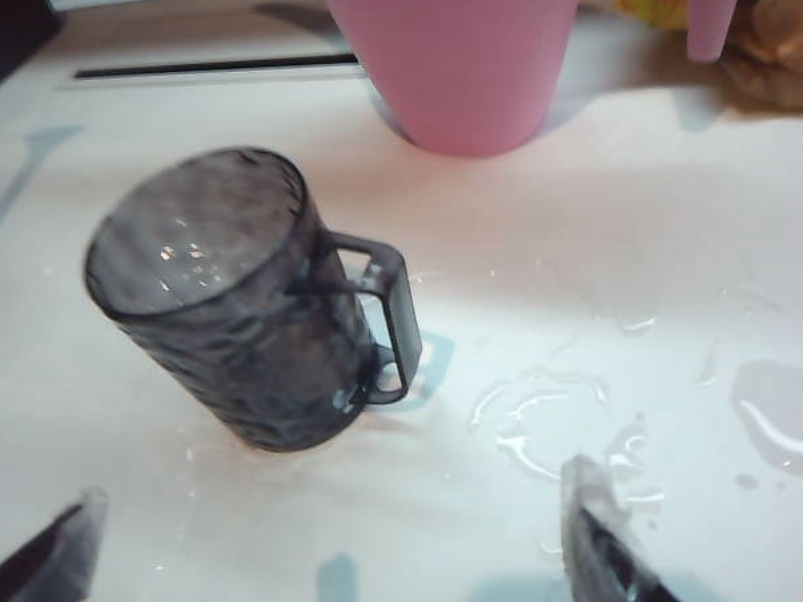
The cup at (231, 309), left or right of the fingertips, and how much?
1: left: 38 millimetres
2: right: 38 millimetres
1
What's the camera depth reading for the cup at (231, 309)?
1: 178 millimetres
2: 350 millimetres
1
